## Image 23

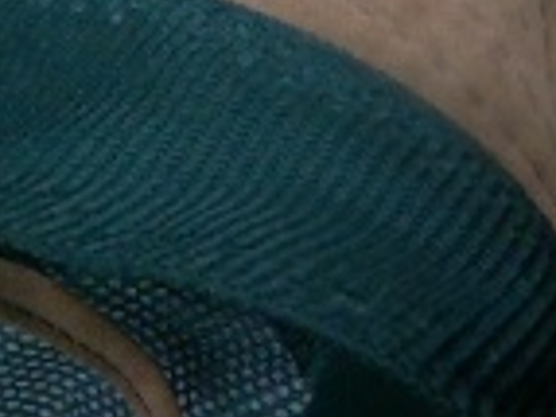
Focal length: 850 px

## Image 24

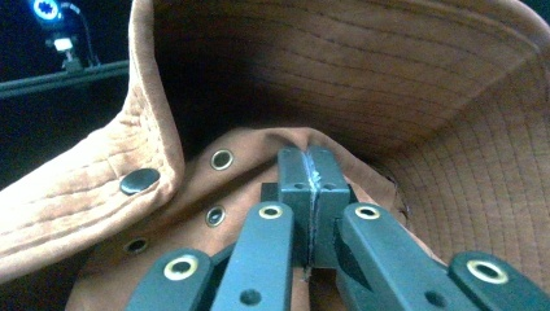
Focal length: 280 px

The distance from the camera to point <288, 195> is 82 millimeters.
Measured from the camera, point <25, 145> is 938 millimeters away.
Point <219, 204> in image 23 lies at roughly 75 millimeters from the camera.
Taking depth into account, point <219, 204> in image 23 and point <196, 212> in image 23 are 2 millimeters apart.
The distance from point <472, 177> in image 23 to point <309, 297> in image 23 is 21 millimeters.
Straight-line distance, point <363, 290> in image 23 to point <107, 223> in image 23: 22 millimeters.
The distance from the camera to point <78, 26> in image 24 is 979 millimeters.
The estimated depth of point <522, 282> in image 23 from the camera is 75 millimeters.
